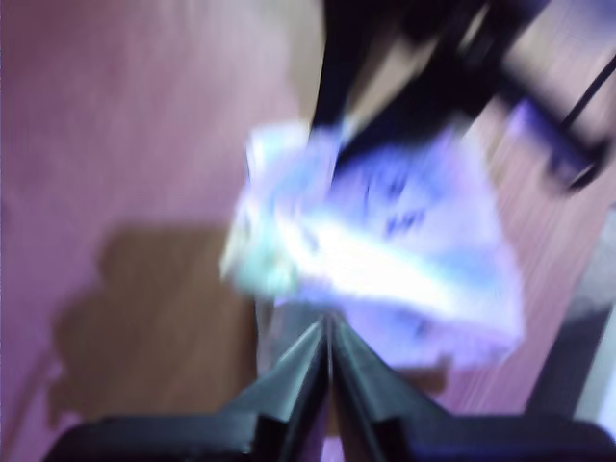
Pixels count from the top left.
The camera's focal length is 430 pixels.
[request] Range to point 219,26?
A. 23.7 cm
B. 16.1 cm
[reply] A. 23.7 cm
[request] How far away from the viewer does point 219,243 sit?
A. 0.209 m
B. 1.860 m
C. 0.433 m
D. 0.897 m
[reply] A. 0.209 m
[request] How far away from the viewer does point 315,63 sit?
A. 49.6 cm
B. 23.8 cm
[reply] B. 23.8 cm
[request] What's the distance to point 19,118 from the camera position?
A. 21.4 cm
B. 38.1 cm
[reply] A. 21.4 cm
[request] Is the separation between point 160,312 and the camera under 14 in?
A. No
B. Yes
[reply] B. Yes
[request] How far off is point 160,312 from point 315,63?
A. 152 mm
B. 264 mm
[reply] A. 152 mm
